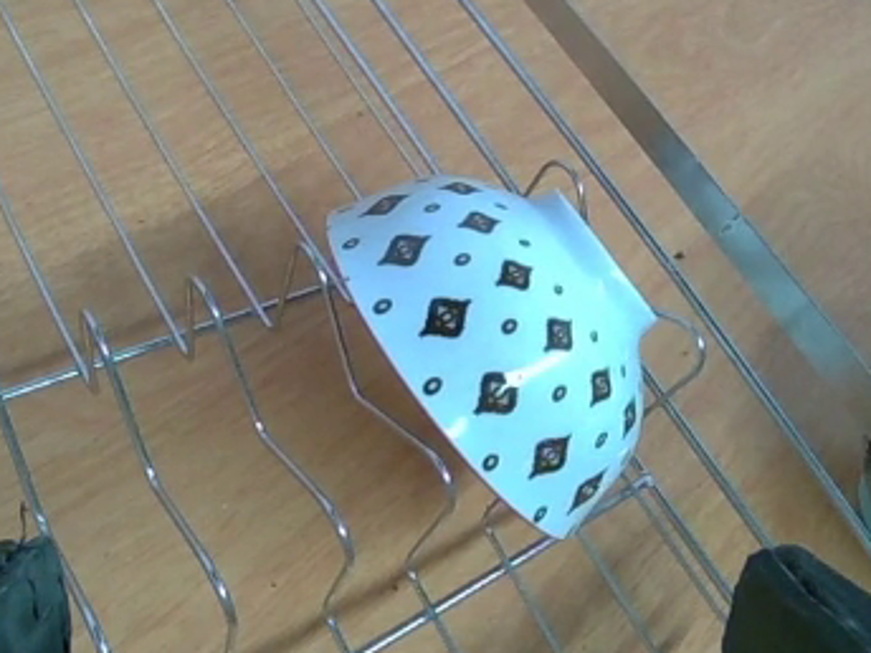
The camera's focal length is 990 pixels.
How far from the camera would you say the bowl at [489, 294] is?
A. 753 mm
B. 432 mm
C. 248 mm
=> C
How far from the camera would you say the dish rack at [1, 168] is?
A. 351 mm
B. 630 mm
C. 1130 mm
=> A
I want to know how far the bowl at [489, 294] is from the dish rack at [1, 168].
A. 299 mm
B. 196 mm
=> B
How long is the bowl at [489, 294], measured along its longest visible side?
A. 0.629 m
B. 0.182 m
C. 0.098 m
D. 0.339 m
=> C
